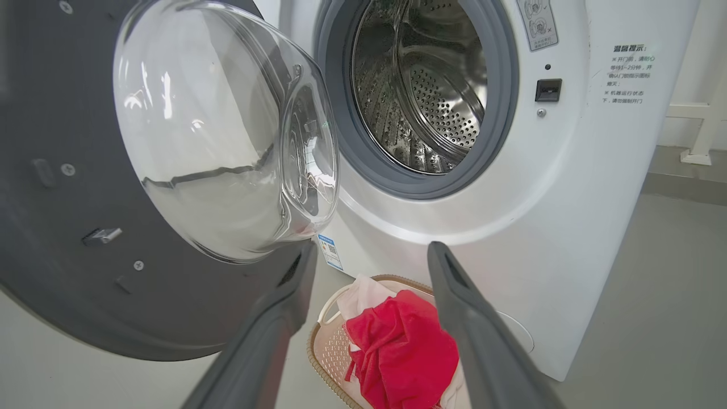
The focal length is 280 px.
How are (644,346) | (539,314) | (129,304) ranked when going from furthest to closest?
1. (644,346)
2. (539,314)
3. (129,304)

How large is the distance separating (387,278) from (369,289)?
0.05 meters

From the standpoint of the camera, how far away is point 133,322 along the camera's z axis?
209mm

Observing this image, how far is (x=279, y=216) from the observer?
0.32m

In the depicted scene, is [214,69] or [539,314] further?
[539,314]

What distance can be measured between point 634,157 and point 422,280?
0.38 metres

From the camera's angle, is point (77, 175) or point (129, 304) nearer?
point (77, 175)

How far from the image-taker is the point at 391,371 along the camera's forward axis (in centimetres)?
44.5

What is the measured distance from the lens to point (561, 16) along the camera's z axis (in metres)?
0.24

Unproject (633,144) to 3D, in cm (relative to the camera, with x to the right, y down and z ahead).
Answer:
(25.0, -7.7, 24.3)

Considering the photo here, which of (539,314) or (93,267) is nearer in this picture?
(93,267)

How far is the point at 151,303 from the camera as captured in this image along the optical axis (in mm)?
220

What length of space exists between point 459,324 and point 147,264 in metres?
0.24

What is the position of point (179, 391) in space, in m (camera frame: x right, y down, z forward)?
(-0.405, 0.365, 0.610)

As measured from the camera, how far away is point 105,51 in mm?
184

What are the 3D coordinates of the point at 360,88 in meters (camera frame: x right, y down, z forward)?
(0.000, -0.286, 0.569)

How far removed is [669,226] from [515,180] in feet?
2.53

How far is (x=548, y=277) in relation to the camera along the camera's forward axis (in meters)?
0.37

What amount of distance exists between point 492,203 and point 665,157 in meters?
0.99

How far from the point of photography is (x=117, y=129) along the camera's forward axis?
0.634 ft

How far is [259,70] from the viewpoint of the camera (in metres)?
0.29

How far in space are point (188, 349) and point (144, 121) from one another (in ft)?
0.66

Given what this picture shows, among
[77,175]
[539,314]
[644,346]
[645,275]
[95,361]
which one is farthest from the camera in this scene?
[95,361]
